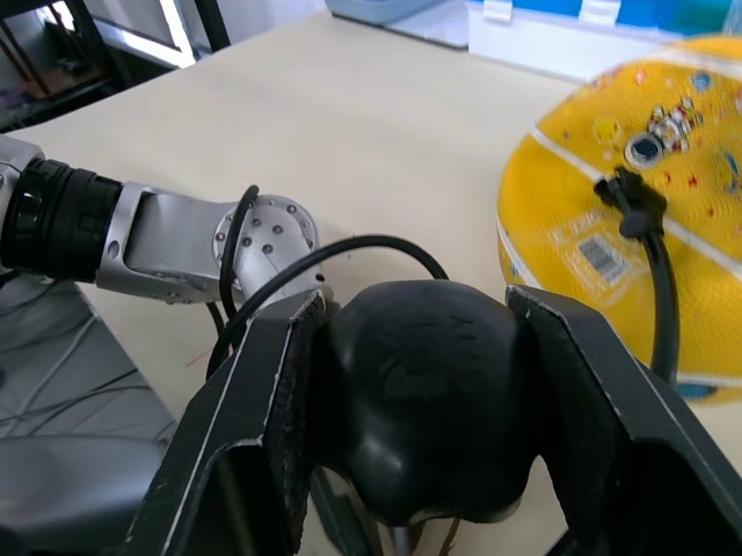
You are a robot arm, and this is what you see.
how wide would u say the rounded black handle @ (424, 394) is
Report lengths in inches. Leave out the unit. -> 1.5
